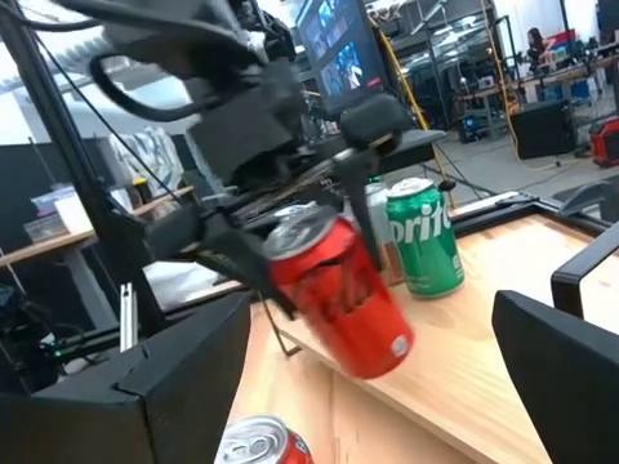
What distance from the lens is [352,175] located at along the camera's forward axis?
279 mm

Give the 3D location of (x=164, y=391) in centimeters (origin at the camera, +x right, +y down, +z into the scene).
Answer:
(-2.2, 2.5, 6.6)

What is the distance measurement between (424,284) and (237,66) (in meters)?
0.30

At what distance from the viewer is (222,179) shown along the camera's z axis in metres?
0.25

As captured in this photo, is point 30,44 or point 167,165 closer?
point 30,44

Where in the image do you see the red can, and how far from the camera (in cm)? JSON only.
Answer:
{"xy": [347, 297], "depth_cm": 27.0}

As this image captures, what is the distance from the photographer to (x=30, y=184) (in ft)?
9.35

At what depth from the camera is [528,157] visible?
3988mm

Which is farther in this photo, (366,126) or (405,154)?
(405,154)

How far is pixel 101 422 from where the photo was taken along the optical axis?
0.173 ft

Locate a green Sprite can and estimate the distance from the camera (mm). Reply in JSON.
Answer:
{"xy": [424, 239], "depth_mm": 436}

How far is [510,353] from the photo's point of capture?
0.307 ft

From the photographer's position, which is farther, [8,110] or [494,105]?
[494,105]

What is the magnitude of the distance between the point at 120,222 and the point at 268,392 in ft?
1.42

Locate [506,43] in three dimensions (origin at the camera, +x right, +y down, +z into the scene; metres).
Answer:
(2.167, -2.082, 4.437)

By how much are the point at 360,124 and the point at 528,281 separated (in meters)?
0.36

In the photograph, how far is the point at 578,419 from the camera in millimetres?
71

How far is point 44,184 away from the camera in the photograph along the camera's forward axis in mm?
2958

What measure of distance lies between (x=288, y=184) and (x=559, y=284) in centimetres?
18.7
